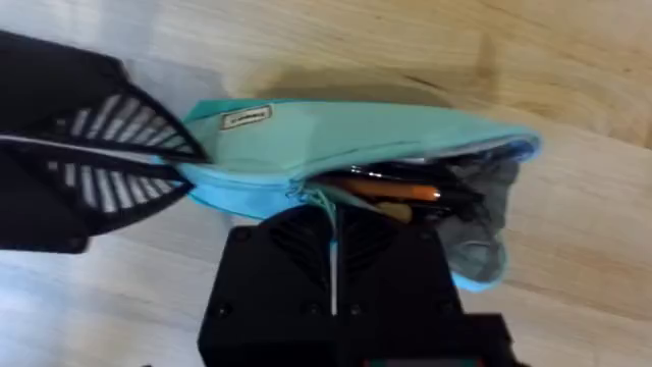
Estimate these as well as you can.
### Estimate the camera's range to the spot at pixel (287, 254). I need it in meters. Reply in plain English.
From where the picture was taken, the spot at pixel (287, 254) is about 0.16 m away.

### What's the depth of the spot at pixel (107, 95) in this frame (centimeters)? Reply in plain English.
The camera is separated from the spot at pixel (107, 95) by 16 cm.

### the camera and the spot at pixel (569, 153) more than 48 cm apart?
Nope.

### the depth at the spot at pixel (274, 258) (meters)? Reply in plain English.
Relative to the camera, the spot at pixel (274, 258) sits at a depth of 0.15 m.

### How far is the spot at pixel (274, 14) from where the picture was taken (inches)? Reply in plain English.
In camera coordinates, the spot at pixel (274, 14) has a depth of 11 in.

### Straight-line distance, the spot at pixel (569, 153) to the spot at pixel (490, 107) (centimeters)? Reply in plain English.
The spot at pixel (569, 153) and the spot at pixel (490, 107) sit about 7 cm from each other.

